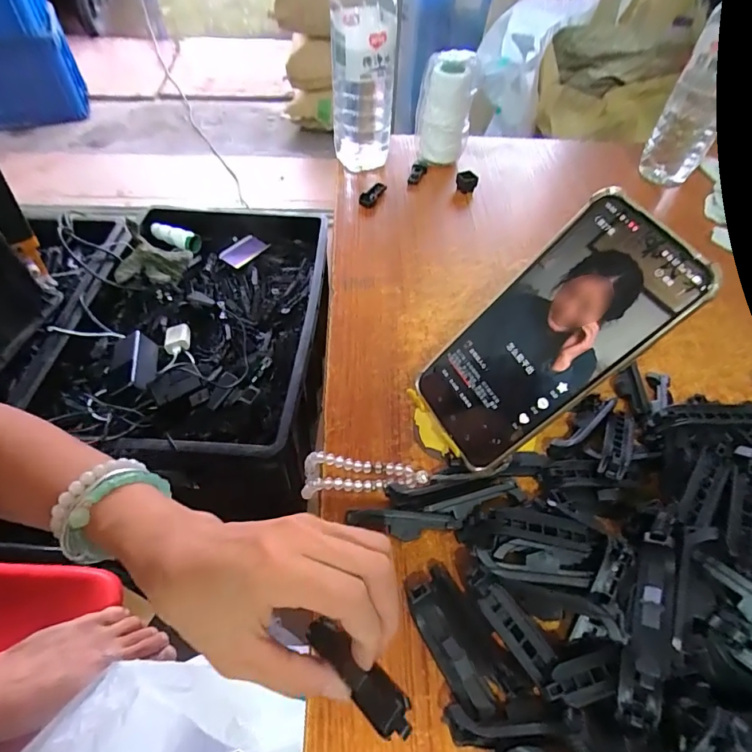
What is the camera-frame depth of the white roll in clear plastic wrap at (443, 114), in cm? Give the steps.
Opposite edges: (456, 49), (434, 165)
True span parallel to the image plane ≈ 14.3 cm
Span in pixels = √((456 − 434)² + (165 − 49)²) = 118 px
Focal length ≈ 450 px
Depth = focal length × true span / span in pixels = 450 × 14.3 / 118 = 54.5 cm
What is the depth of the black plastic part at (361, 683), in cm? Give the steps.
Opposite edges: (318, 618), (409, 736)
True span parallel to the image plane ≈ 7.0 cm
Span in pixels = √((409 − 318)² + (736 − 618)²) = 149 px
Depth = focal length × true span / span in pixels = 450 × 7.0 / 149 = 21.1 cm
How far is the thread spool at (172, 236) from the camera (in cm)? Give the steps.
Opposite edges: (150, 229), (201, 245)
True span parallel to the image plane ≈ 11.6 cm
Span in pixels = √((201 − 150)² + (245 − 229)²) = 53 px
Depth = focal length × true span / span in pixels = 450 × 11.6 / 53 = 98.5 cm
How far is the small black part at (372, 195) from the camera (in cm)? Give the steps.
Opposite edges: (380, 182), (362, 207)
True span parallel to the image plane ≈ 3.6 cm
Span in pixels = √((380 − 362)² + (207 − 182)²) = 31 px
Depth = focal length × true span / span in pixels = 450 × 3.6 / 31 = 52.3 cm
